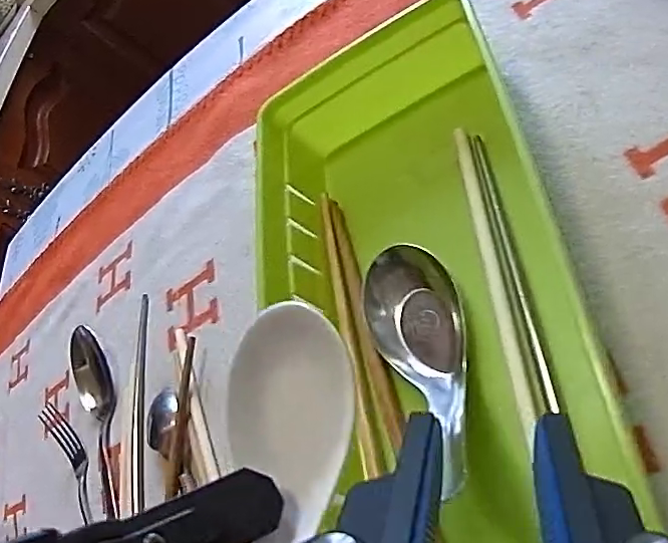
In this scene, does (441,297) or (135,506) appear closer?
(441,297)

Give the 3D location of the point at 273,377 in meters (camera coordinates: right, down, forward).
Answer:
(-0.017, 0.029, 0.169)

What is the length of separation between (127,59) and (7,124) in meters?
0.331

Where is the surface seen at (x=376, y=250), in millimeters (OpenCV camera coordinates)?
(19, -9, 272)

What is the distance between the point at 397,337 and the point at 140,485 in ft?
0.634

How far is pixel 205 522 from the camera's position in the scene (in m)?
0.140

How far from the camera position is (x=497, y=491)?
0.630 feet

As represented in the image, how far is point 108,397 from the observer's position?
0.373m

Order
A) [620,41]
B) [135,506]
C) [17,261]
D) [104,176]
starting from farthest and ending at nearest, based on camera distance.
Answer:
[17,261] > [104,176] > [135,506] > [620,41]

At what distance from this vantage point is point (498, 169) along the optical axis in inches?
9.69

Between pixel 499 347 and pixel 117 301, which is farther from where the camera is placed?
pixel 117 301

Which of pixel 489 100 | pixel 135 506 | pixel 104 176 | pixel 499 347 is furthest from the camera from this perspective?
pixel 104 176

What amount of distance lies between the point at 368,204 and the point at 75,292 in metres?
0.304

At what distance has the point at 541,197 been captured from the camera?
0.576ft

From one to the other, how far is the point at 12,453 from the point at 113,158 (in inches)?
10.97

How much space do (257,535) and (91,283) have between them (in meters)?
0.361

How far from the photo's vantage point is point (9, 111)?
0.856 metres

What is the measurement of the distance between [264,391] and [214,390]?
151 mm

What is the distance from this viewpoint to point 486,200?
241 millimetres

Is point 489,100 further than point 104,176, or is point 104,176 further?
point 104,176

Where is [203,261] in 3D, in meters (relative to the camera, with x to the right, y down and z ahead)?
(-0.079, -0.006, 0.364)

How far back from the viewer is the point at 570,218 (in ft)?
0.714

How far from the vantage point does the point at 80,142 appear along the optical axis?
0.983 metres
